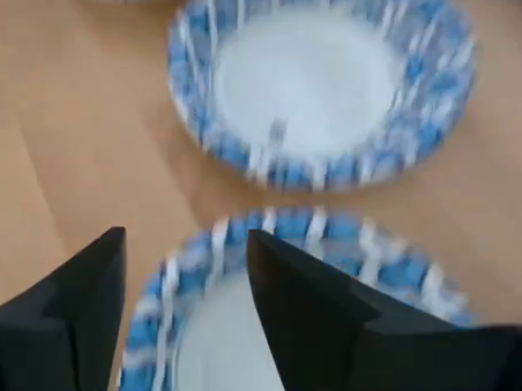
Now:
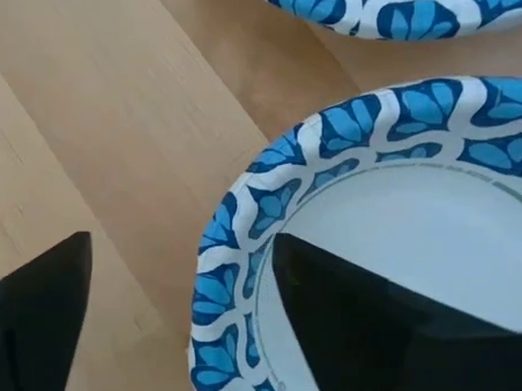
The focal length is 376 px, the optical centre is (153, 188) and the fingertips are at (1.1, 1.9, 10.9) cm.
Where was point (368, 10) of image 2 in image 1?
[263, 167]
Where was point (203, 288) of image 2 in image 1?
[134, 330]
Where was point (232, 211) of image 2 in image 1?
[163, 278]
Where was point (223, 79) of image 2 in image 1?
[182, 188]
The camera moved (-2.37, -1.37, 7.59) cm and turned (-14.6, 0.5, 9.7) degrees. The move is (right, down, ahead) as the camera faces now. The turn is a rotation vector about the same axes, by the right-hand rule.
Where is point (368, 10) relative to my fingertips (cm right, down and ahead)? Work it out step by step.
Match in image 1: (263, 167)
Lens distortion: small
With the camera's turn undone = (263, 167) rotated by (14.6, -0.5, -9.7) degrees = (252, 48)
Parallax in x = 252 - 368 = -116 px
Pixels from centre = 252 - 153 = 99 px
Depth = (focal length × move right - pixels from centre × move ahead) / parallax = (376 × (-2.37) - 99 × 7.59) / (-116) = (-891.12 - 751.41) / (-116) = -1642.53 / (-116) = 14.2 cm
Right of the camera ≈ 8.3 cm
Down from the camera ≈ -6.8 cm
From the fingertips = (right, down, depth) - fingertips = (8.3, -6.8, 14.2) - (1.1, 1.9, 10.9) = (7.2, -8.7, 3.3) cm
Would closing now pinch that exact spot? no
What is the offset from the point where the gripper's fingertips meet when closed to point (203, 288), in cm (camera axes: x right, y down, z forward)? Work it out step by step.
Match in image 1: (134, 330)
Lens distortion: small
With the camera's turn undone = (134, 330) rotated by (14.6, -0.5, -9.7) degrees = (147, 230)
Parallax in y = 230 - 288 = -58 px
Pixels from centre = 230 - 188 = 42 px
Depth = (focal length × move down - pixels from centre × move ahead) / parallax = (376 × (-1.37) - 42 × 7.59) / (-58) = (-515.12 - 318.78) / (-58) = -833.9 / (-58) = 14.4 cm
Right of the camera = (x - centre x) × depth / focal length = (203 - 153) × 14.4 / 376 = 1.9 cm
Down from the camera = (y - centre y) × depth / focal length = (288 - 188) × 14.4 / 376 = 3.8 cm
From the fingertips = (right, down, depth) - fingertips = (1.9, 3.8, 14.4) - (1.1, 1.9, 10.9) = (0.8, 1.9, 3.5) cm
Would closing now pinch that exact spot? no
